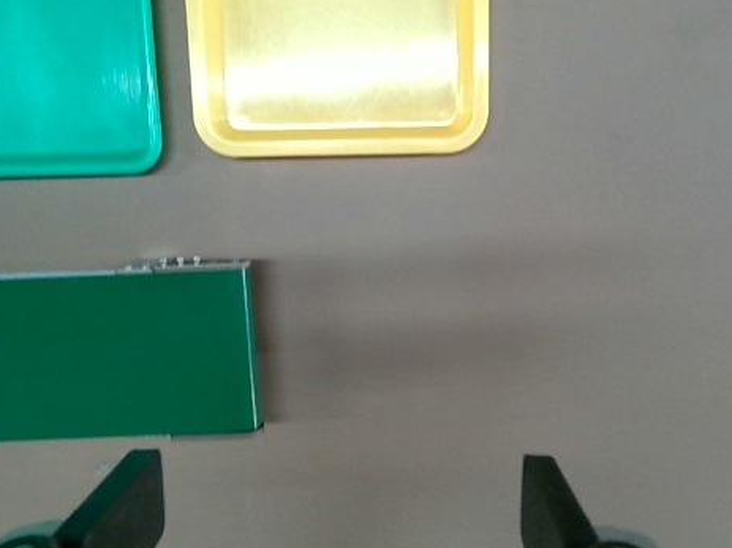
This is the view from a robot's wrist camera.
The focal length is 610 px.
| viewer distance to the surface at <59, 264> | 0.603 m. |
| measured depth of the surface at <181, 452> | 0.639 m. |
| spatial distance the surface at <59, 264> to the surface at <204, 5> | 0.285 m. |
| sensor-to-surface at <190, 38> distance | 0.535 m. |
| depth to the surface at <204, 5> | 0.533 m. |
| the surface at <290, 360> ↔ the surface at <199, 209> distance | 0.173 m. |
